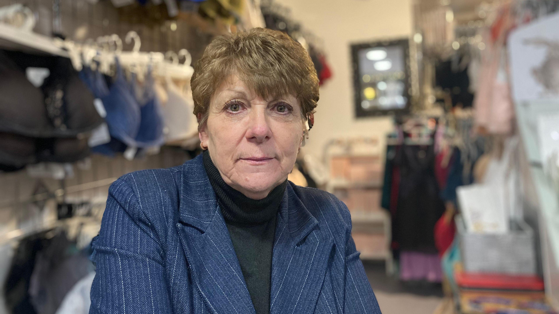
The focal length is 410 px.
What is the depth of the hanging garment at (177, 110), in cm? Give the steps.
Edges: (168, 78), (174, 141)
Physical size: about 35.5 cm
Size in the image = sqrt((174 - 168)^2 + (141 - 78)^2) = 63 px
Depth = focal length * physical size / size in the image = 410 * 35.5 / 63 = 231.0 cm
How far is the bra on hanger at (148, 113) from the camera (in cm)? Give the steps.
Edges: (150, 68), (147, 147)
Physical size: about 40.6 cm
Size in the image = sqrt((150 - 147)^2 + (147 - 68)^2) = 79 px
Depth = focal length * physical size / size in the image = 410 * 40.6 / 79 = 210.7 cm
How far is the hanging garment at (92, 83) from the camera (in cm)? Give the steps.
Edges: (83, 65), (106, 95)
Physical size: about 17.0 cm
Size in the image = sqrt((106 - 83)^2 + (95 - 65)^2) = 38 px
Depth = focal length * physical size / size in the image = 410 * 17.0 / 38 = 183.4 cm
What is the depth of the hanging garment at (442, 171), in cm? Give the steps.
Edges: (448, 147), (440, 189)
Physical size: about 41.0 cm
Size in the image = sqrt((448 - 440)^2 + (189 - 147)^2) = 43 px
Depth = focal length * physical size / size in the image = 410 * 41.0 / 43 = 390.9 cm
